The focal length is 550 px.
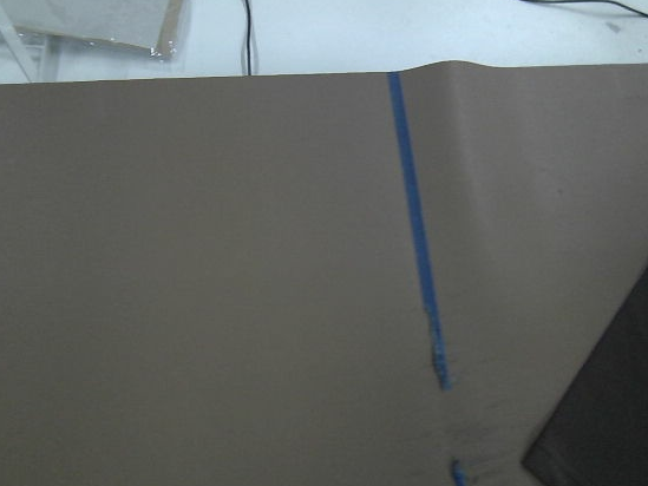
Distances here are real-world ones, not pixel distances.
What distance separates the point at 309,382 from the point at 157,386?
101 mm

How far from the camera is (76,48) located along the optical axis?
1.793 feet

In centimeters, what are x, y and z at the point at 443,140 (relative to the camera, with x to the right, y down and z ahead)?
(9.5, -8.2, 44.5)

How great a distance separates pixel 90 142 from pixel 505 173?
322mm

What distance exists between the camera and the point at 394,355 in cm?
38.2

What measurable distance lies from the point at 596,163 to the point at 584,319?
133 mm

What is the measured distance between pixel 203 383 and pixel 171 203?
0.435ft

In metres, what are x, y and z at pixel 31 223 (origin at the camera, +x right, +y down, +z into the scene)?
(-0.207, -0.014, 0.384)

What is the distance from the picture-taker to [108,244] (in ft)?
1.263

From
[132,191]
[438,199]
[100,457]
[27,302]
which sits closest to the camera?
[100,457]

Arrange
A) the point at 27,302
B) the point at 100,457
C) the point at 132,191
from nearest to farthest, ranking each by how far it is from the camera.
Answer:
the point at 100,457, the point at 27,302, the point at 132,191

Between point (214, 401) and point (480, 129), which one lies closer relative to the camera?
point (214, 401)

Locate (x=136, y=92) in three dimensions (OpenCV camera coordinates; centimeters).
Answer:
(-14.7, -11.8, 42.7)

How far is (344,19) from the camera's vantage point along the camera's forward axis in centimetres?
60.2

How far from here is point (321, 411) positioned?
1.195ft

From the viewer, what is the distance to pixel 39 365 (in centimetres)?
35.3

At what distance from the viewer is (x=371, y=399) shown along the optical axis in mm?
371

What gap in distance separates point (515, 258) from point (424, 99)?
148 mm

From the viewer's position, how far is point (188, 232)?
1.295ft

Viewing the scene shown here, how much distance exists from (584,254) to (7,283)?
0.420 m

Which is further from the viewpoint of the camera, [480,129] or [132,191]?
[480,129]

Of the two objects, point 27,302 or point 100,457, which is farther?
point 27,302

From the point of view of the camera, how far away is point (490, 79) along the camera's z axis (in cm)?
46.9
